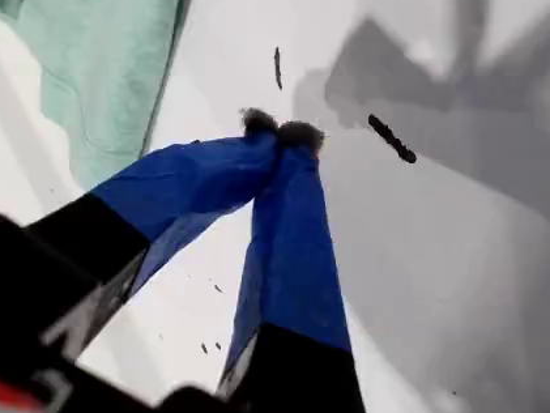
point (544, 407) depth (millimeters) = 166
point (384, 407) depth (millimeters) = 209
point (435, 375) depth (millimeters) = 190
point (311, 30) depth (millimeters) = 190
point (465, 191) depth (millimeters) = 166
